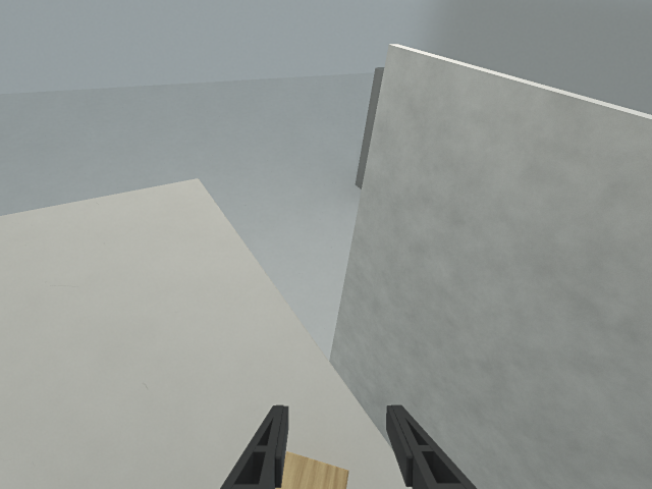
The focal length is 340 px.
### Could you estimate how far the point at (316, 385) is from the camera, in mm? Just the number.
262

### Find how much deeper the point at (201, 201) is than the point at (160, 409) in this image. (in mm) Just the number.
209

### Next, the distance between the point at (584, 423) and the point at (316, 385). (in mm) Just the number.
440

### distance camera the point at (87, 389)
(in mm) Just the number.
240

